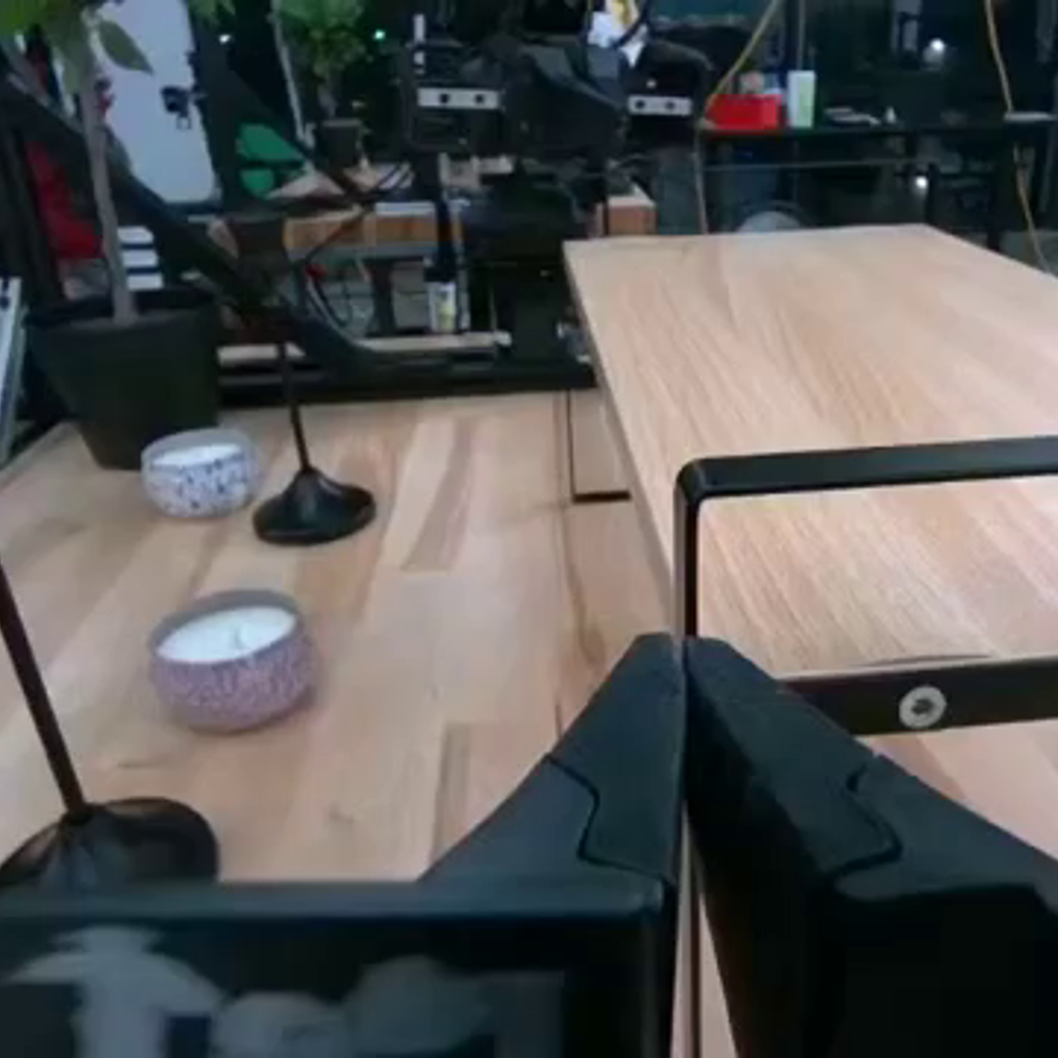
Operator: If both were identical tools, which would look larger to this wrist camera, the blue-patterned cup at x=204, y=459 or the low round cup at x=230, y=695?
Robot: The low round cup.
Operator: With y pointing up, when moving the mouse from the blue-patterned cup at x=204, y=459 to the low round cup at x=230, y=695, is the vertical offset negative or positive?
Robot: Negative.
